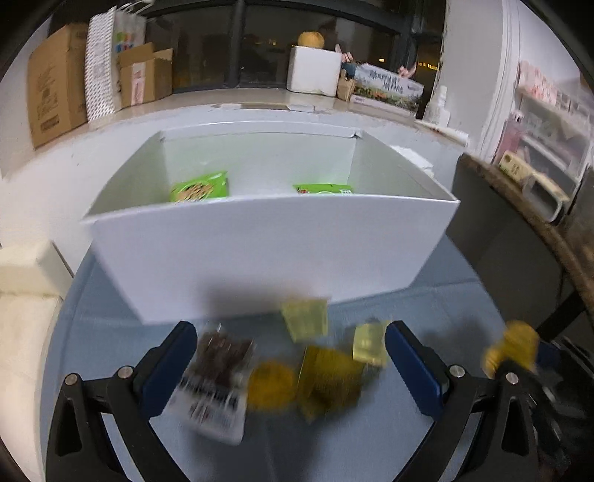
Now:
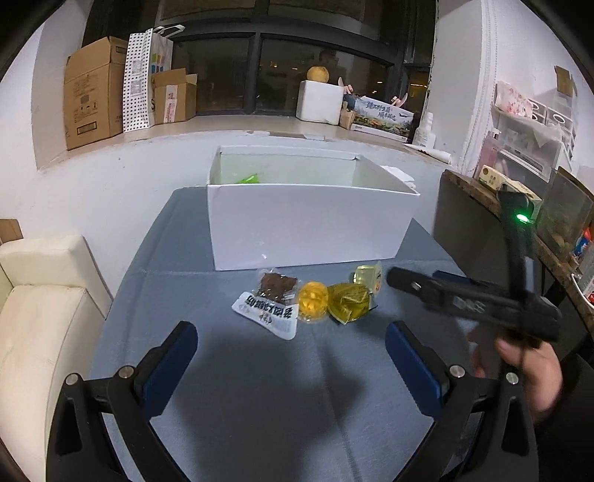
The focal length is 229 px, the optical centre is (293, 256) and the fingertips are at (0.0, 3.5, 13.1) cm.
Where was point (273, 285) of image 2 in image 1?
[213, 356]
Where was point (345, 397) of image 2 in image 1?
out of view
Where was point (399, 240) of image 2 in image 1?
[420, 263]
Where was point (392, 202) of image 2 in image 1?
[414, 214]
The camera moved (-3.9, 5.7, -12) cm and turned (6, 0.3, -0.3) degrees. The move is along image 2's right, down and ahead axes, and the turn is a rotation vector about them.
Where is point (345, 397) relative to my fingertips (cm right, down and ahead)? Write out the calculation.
Match in image 1: out of view, so can't triangulate
Depth ≈ 18.0 cm
Right of the camera ≈ 4.9 cm
Down from the camera ≈ 13.1 cm
From the fingertips = (right, down, depth) - fingertips = (4.9, 13.1, 18.0) - (0.0, 3.5, 13.1) = (4.9, 9.6, 4.9) cm
Between the fingers? no
